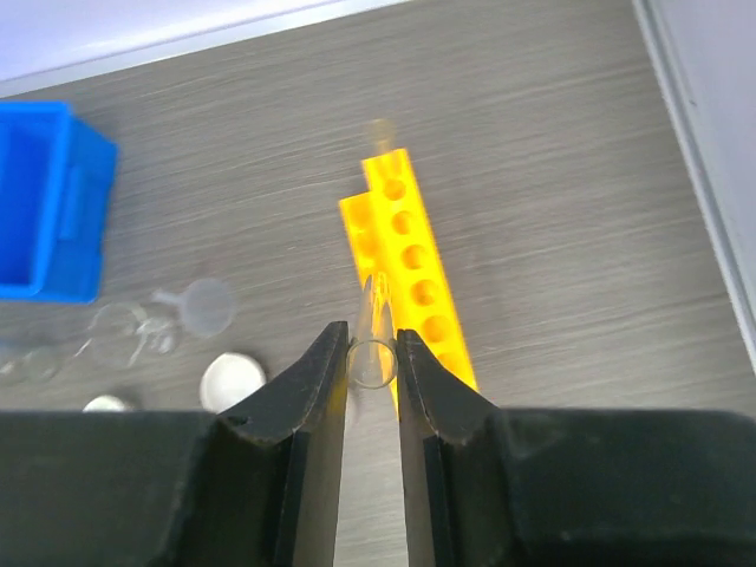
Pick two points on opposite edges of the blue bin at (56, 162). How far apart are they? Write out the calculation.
Physical span ≈ 19.8 cm
Opposite edges: (58, 103), (58, 301)
Span in the image = 301 − 103 = 198 px
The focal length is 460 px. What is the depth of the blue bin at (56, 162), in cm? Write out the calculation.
Depth = focal length × physical span / span in the image = 460 × 19.8 / 198 = 46.0 cm
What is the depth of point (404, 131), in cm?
51.1
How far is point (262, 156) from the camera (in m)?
0.52
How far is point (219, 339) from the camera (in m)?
0.49
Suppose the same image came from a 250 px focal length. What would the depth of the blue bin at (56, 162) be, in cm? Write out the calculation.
Depth = focal length × physical span / span in the image = 250 × 19.8 / 198 = 25.0 cm
